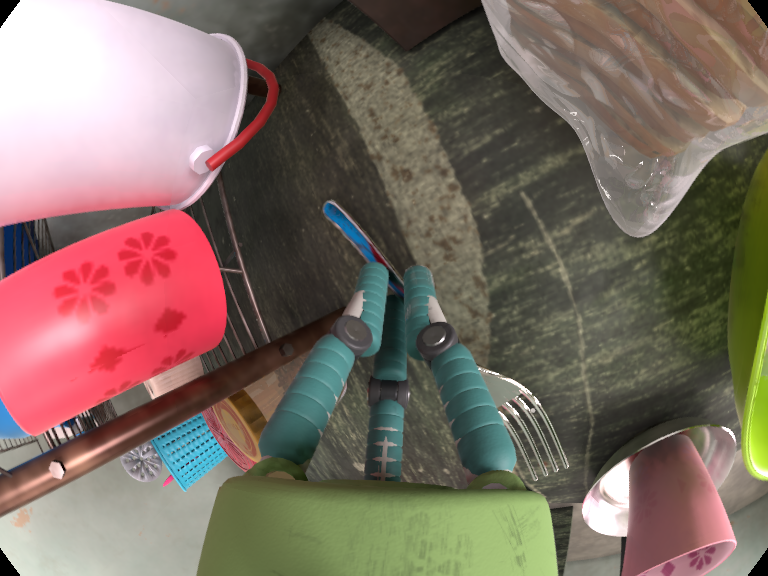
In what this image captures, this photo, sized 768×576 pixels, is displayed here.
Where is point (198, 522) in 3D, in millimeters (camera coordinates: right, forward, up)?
(-414, 366, -524)

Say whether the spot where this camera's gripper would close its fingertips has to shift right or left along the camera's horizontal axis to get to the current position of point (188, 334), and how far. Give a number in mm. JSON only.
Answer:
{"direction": "left", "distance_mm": 72}

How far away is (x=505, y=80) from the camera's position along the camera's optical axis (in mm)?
111

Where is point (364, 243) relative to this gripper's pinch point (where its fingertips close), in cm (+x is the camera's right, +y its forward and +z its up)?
(-1.5, 1.6, 2.8)

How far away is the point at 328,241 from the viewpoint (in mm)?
197

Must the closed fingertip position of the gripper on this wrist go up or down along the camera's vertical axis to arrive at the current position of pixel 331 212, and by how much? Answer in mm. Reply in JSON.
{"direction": "up", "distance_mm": 48}

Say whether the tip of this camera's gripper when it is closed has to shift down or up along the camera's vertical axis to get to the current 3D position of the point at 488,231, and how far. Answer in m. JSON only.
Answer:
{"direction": "up", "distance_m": 0.035}

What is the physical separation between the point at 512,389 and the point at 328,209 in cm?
13.8

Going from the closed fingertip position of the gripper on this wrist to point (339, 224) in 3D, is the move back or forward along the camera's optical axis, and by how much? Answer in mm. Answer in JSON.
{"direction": "forward", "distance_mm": 23}

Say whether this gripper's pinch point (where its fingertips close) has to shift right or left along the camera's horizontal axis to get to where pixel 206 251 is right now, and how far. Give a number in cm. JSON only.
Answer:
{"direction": "left", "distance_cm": 6.8}

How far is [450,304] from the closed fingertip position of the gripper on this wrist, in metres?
0.048

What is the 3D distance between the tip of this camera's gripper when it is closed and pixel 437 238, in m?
0.049

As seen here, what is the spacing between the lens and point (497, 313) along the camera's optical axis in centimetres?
14.9

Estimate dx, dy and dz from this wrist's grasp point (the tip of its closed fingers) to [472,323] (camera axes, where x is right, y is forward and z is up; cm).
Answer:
(4.7, 2.8, -1.6)

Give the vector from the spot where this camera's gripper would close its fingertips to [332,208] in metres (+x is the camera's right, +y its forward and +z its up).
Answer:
(-0.034, 0.021, 0.050)

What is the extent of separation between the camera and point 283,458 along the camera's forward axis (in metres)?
0.049

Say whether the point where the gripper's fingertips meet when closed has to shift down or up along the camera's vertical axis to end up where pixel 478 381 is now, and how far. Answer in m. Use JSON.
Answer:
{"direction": "down", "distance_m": 0.021}

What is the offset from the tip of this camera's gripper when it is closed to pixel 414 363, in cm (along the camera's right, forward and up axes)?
(1.6, 5.6, -4.7)
